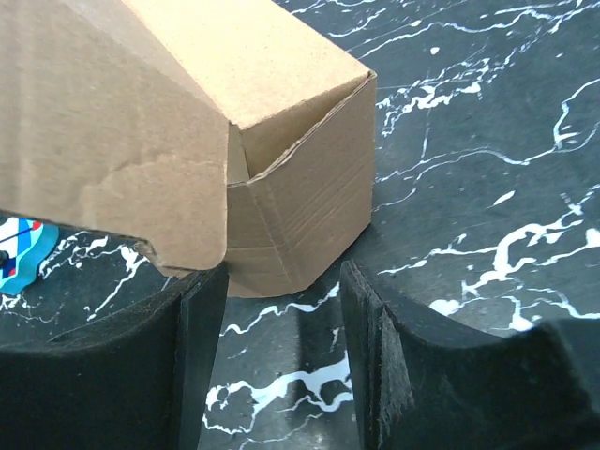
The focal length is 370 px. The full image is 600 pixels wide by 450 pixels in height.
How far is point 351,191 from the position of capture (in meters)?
0.154

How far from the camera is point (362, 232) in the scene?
0.193 meters

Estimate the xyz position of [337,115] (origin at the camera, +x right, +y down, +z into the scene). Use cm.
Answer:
(1.2, -3.6, 11.7)

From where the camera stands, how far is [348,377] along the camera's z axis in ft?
0.560

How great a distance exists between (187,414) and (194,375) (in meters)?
0.010

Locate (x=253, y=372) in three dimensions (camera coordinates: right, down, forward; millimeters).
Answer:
(-24, 73, 187)

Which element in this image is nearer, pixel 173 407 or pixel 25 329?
pixel 173 407

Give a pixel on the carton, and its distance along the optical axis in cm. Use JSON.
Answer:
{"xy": [300, 159], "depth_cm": 11.6}

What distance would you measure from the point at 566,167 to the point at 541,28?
0.282ft

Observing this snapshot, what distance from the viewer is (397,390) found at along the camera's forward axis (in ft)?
0.239

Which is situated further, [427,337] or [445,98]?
[445,98]

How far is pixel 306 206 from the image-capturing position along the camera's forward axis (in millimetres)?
134

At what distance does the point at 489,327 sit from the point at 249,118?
133 mm

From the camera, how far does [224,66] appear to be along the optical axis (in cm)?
11.4

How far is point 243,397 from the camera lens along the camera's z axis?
0.605 feet

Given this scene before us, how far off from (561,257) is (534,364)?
153 mm

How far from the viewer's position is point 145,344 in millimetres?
75

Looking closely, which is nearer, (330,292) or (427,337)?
(427,337)
